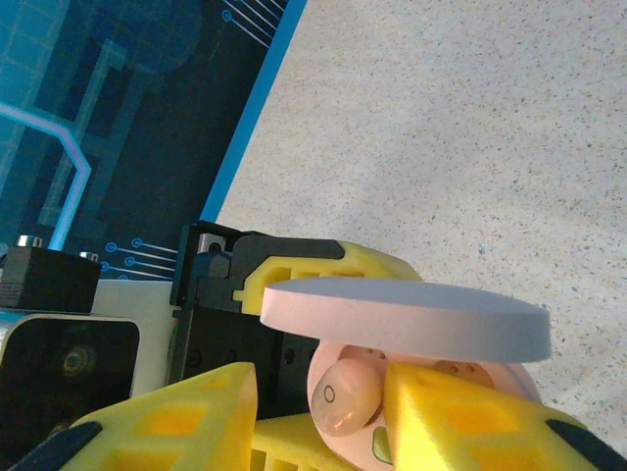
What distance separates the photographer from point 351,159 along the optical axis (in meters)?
0.509

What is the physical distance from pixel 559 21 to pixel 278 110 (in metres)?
0.406

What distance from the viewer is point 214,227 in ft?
0.513

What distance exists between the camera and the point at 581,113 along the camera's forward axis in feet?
1.104

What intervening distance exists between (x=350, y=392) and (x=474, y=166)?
351 millimetres

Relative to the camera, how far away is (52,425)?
91 mm

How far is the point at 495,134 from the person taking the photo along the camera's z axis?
1.263 ft

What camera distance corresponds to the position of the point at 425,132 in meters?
0.441

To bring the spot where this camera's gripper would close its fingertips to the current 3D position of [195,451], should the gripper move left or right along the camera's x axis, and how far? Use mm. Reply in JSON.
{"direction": "left", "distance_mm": 19}

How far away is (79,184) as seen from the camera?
606mm

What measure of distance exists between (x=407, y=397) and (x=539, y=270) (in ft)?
1.021

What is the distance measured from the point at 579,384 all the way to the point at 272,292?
0.318m

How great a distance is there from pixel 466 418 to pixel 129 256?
72.2 centimetres

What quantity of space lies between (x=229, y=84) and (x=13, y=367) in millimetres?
705

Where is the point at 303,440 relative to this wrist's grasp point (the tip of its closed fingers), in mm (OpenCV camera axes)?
(-5, 24, 18)

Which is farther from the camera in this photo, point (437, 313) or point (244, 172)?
point (244, 172)

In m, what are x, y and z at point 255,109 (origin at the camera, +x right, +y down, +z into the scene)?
(-0.109, -0.236, 0.696)

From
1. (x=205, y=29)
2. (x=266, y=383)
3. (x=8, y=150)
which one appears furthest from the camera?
(x=205, y=29)

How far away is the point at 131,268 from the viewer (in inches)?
27.63

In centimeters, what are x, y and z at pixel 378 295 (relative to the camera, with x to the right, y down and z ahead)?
(1.2, 1.0, 7.1)

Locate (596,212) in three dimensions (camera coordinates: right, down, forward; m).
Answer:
(0.231, -0.022, 0.312)

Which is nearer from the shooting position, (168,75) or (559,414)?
(559,414)

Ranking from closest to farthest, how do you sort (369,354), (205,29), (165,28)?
(369,354)
(165,28)
(205,29)

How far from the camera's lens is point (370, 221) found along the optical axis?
46.3cm

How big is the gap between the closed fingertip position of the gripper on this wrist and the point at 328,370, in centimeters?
1.2

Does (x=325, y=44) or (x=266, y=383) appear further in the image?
(x=325, y=44)

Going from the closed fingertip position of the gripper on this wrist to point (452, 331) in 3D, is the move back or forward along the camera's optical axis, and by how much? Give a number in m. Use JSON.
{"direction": "back", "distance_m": 0.033}
